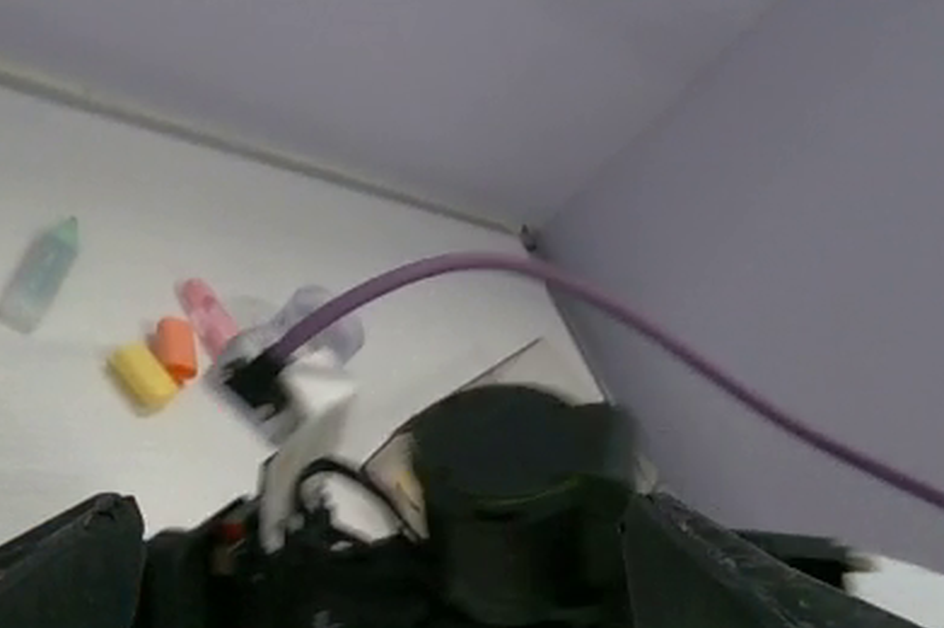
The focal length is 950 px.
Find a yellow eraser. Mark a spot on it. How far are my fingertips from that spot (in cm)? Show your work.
Where the fingertips would meet: pixel (379, 510), depth ≈ 14.9 cm
Yellow eraser: pixel (133, 363), depth ≈ 55.7 cm
Forward = object depth - fingertip depth = 55.7 - 14.9 = 40.8 cm
Right of the fingertips ≈ -16.1 cm
Down from the fingertips ≈ -4.2 cm
Straight-line distance = √(forward² + right² + down²) = √(40.8² + (-16.1)² + (-4.2)²) = 44.1 cm
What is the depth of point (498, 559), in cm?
27.3
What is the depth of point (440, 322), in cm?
83.2
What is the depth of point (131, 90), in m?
0.74
